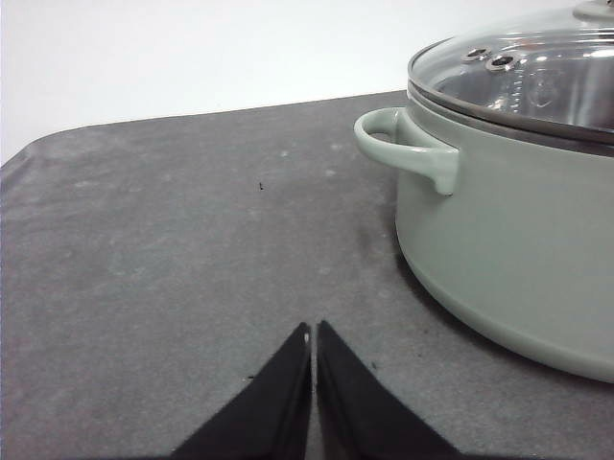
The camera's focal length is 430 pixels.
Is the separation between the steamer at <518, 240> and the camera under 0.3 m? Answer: Yes
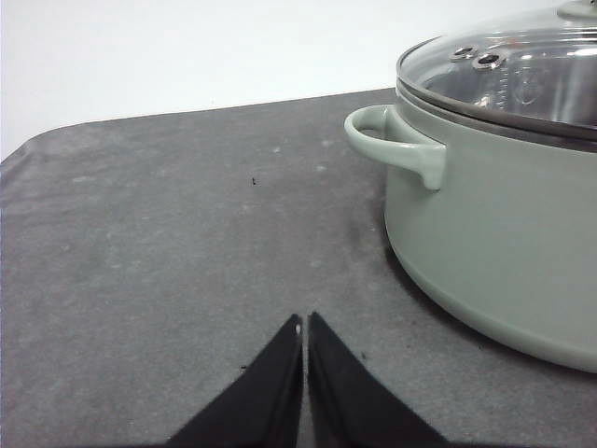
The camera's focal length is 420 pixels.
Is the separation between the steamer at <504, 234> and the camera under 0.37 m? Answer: Yes
